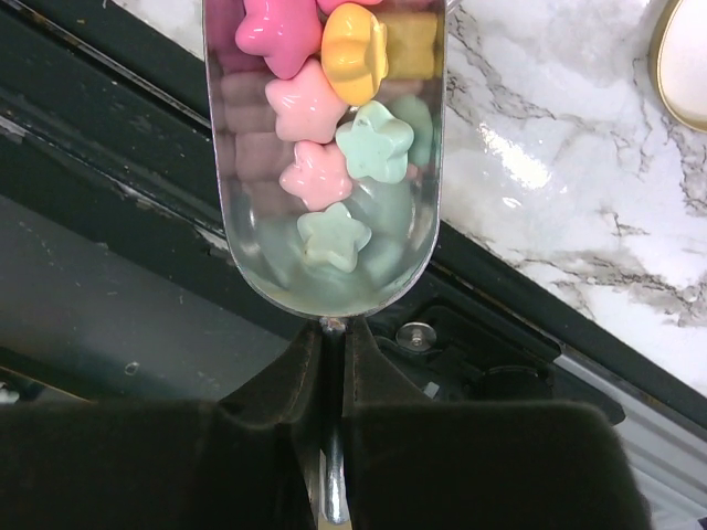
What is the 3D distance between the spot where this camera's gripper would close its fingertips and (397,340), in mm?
187

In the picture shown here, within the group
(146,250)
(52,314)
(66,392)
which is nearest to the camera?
(146,250)

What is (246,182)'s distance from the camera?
12.1 centimetres

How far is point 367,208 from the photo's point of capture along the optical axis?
12.4 cm

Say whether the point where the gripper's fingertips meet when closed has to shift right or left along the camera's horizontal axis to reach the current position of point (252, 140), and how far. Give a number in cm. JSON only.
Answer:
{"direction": "left", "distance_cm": 2.2}

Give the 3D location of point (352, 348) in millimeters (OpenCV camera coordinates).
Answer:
(-1, 20, 107)

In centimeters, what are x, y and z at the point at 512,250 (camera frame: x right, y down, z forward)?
(9.8, -1.1, 27.2)

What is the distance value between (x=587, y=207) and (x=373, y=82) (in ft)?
0.616

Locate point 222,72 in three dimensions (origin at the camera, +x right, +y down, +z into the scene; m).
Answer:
(-0.034, -0.049, 0.109)

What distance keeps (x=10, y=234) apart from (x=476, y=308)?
0.344 m

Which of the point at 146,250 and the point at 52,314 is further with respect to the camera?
the point at 52,314

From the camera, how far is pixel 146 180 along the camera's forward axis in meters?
0.274

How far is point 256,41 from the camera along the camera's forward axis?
0.342 feet

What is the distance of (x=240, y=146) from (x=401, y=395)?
0.079m

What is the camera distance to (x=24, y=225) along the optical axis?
30.8cm

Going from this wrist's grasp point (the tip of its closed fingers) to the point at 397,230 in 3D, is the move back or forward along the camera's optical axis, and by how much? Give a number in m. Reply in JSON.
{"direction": "back", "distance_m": 0.024}

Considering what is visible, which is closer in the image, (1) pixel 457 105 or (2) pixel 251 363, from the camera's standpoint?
(1) pixel 457 105

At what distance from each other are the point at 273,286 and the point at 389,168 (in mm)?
46

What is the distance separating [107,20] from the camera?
0.720ft

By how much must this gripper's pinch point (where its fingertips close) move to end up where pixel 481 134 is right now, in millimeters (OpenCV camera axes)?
(72, -90, 81)

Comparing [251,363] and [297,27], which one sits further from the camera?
[251,363]

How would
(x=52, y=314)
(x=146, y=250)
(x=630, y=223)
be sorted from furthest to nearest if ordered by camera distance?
(x=52, y=314), (x=146, y=250), (x=630, y=223)

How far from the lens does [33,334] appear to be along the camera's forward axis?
1.274 feet

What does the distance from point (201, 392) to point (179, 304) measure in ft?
0.384

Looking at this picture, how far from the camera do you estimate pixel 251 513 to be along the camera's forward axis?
0.151ft

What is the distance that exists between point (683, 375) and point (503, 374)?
0.139 m

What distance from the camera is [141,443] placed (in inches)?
1.26
